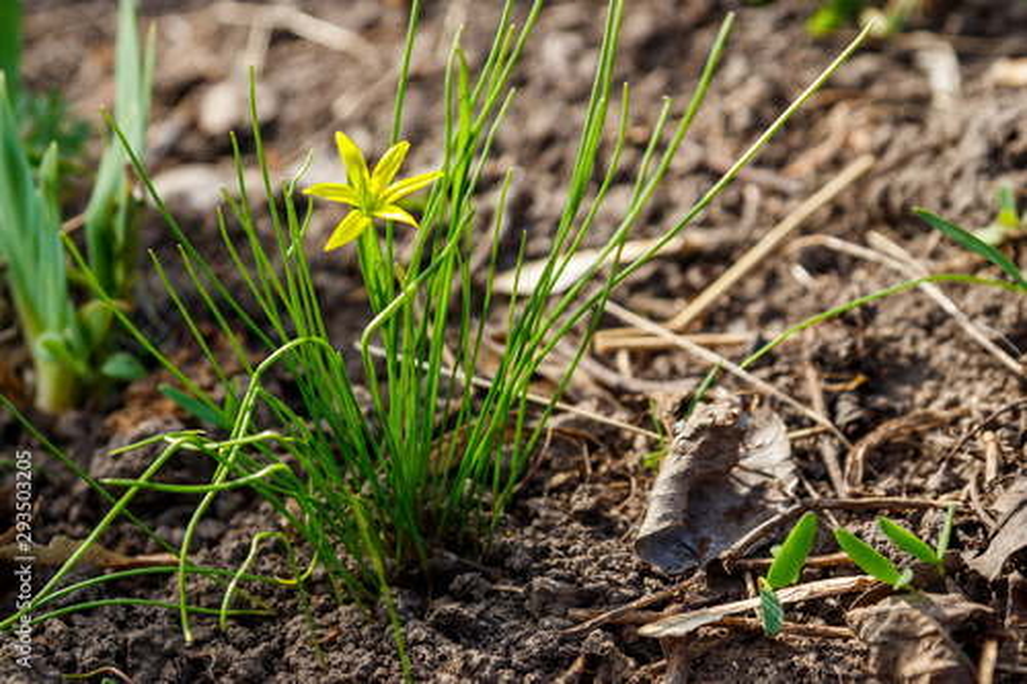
Where along the depth axis is the yellow flower at (368, 190), counting from the camera in centimetres? Format: JSON
Answer: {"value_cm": 25.7}
is the green sprout at (785, 572) further away than 10 centimeters from cam
Format: JSON
Answer: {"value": true}
For this image, determine the depth of the fallen dry stem at (719, 623). (in centimetres) Format: JSON
Answer: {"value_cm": 28.4}
